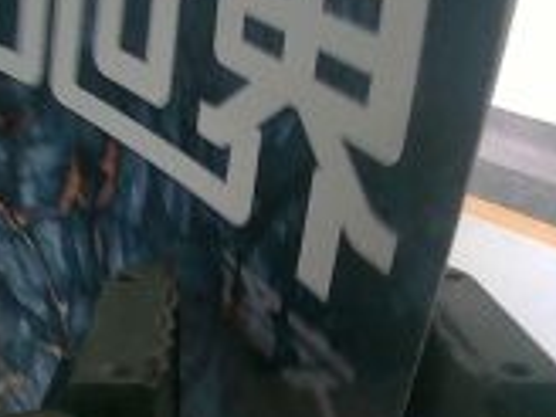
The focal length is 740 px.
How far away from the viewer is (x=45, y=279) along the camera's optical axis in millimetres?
147

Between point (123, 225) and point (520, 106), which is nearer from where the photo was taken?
point (123, 225)

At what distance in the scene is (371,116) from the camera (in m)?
0.08

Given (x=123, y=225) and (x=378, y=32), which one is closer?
(x=378, y=32)

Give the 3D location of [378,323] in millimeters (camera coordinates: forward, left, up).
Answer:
(83, -11, -13)

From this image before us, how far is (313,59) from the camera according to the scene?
8.2 cm

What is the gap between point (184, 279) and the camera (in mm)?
106

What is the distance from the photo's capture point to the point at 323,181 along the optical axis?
3.31 inches

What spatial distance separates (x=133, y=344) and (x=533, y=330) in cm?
35.8

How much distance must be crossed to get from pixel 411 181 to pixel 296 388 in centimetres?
3.0

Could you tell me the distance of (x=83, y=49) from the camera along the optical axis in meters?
0.11

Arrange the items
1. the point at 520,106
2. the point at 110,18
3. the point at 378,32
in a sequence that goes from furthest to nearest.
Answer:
the point at 520,106
the point at 110,18
the point at 378,32

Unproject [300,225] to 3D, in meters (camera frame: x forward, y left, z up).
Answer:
(0.087, -0.002, -0.002)

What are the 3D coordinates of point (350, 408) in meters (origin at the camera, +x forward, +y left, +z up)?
(0.086, -0.008, -0.024)

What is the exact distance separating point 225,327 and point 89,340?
0.079ft

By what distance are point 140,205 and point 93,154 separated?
0.045 ft

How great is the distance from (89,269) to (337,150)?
0.07m

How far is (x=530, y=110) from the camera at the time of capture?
1.92 metres

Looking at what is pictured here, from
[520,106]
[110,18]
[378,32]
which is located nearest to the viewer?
[378,32]

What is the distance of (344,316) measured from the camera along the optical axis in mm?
85

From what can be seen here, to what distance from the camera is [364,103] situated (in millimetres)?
79

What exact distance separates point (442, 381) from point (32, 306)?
0.10 m
